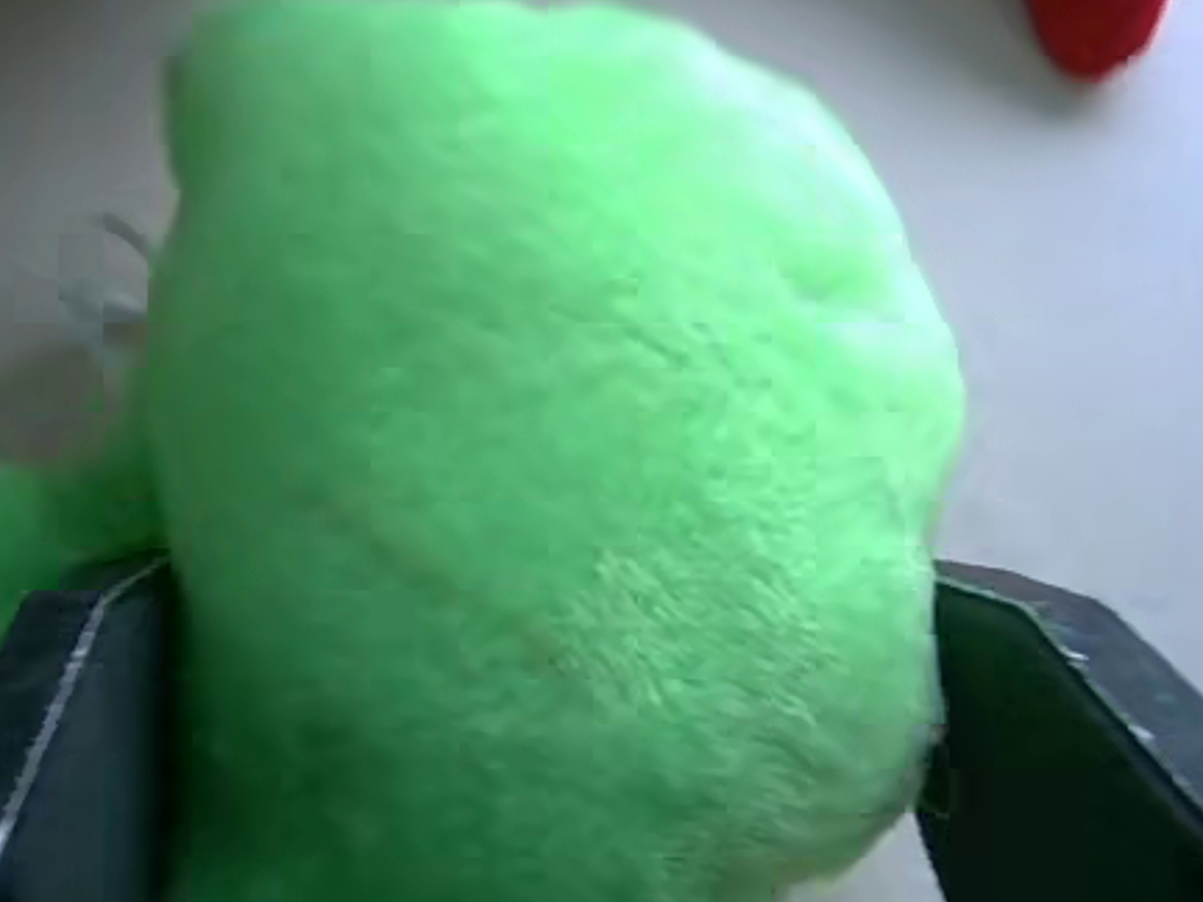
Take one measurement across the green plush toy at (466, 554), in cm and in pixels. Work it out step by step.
True span ≈ 6.7 cm
Edge pixels: (147, 342), (883, 830)
Span in the image = √((883 − 147)² + (830 − 342)²) = 883 px
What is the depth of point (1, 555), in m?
0.098
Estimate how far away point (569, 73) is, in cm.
8.9
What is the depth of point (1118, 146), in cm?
16.1
